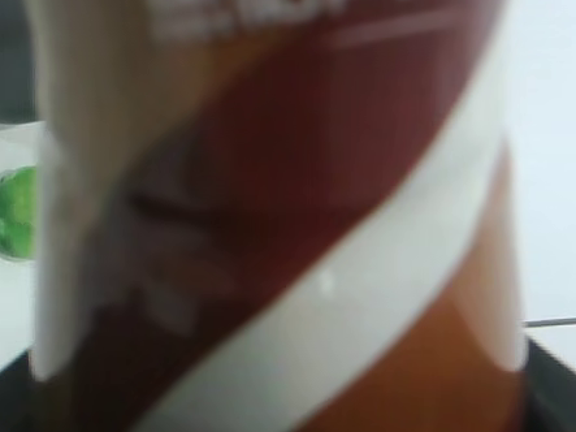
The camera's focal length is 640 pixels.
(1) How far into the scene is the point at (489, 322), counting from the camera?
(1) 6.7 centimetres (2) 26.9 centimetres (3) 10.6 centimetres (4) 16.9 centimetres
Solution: (3)
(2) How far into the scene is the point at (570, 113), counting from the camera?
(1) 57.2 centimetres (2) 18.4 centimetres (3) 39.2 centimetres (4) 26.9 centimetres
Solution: (1)
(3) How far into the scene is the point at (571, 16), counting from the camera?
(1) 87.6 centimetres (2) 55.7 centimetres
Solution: (2)
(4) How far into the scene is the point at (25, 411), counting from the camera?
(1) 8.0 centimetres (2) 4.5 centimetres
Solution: (1)
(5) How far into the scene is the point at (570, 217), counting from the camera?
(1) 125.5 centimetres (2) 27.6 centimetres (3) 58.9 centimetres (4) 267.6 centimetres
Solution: (3)
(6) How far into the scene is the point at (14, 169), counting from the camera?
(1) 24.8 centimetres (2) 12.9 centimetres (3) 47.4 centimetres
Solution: (3)
